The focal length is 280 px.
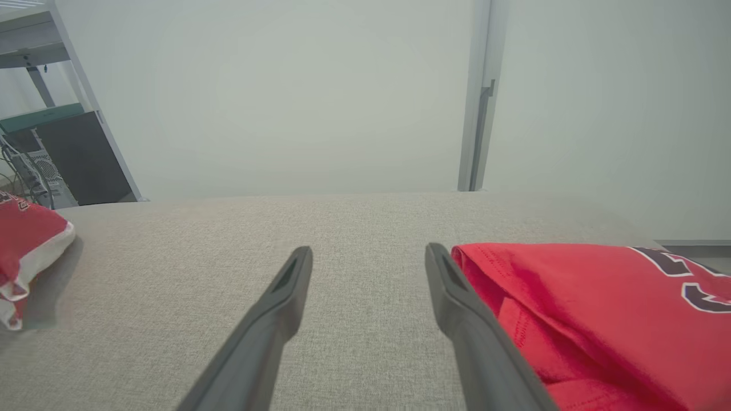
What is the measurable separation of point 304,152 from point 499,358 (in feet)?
2.43

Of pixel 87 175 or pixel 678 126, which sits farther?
pixel 87 175

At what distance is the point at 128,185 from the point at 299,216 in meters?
1.75

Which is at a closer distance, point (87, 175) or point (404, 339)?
point (404, 339)

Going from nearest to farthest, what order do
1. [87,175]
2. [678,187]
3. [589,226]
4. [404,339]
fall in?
[404,339], [589,226], [678,187], [87,175]

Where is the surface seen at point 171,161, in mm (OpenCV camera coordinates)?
(-549, -186, 790)

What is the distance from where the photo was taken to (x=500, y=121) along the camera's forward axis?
0.66m

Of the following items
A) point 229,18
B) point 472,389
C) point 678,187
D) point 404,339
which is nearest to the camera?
point 472,389

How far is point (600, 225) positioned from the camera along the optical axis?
1.108 feet

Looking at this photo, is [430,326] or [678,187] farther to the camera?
[678,187]

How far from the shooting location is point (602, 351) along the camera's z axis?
15.0cm

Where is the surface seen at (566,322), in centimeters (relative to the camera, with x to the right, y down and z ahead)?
(12.1, 5.7, 16.6)

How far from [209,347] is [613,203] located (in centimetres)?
95.4

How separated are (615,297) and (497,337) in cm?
17.8

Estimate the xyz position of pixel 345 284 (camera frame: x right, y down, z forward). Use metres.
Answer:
(-0.018, 0.053, 0.259)

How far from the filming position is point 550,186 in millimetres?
722

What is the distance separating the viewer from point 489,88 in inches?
24.87

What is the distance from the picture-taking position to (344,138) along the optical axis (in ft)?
2.34

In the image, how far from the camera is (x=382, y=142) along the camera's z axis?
2.330ft

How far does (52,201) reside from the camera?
116.8 centimetres

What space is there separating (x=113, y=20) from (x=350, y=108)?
1.929 feet

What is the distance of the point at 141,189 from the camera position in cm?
84.7

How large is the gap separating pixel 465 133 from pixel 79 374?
2.451ft
